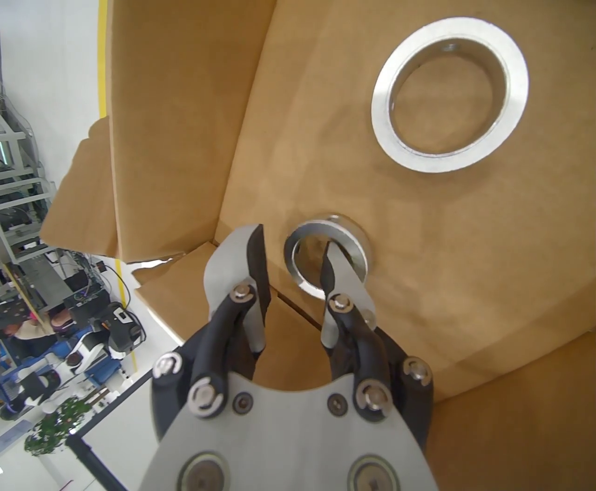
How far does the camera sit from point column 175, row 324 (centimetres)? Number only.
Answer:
13.8
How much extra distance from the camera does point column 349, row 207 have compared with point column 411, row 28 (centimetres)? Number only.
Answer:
4.0
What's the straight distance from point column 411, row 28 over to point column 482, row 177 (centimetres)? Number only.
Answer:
6.3
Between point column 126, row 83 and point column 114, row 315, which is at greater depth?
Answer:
point column 114, row 315
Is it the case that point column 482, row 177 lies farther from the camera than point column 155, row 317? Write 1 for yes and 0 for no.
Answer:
0
